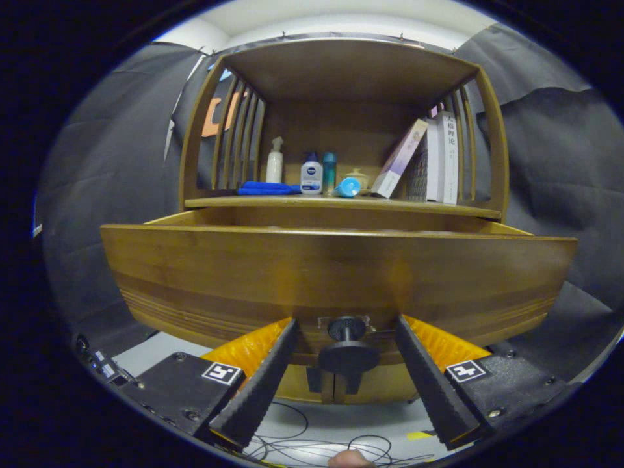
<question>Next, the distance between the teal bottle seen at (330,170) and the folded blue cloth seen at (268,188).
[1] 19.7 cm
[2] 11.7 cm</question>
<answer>1</answer>
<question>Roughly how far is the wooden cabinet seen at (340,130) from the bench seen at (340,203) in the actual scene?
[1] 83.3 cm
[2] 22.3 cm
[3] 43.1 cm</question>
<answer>3</answer>
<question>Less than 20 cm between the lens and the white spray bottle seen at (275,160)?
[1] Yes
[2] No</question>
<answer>2</answer>
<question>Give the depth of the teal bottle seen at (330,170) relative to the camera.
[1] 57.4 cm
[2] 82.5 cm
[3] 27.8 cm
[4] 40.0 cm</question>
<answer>1</answer>
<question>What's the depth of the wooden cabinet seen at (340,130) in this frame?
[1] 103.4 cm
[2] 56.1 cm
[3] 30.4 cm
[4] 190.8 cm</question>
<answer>2</answer>
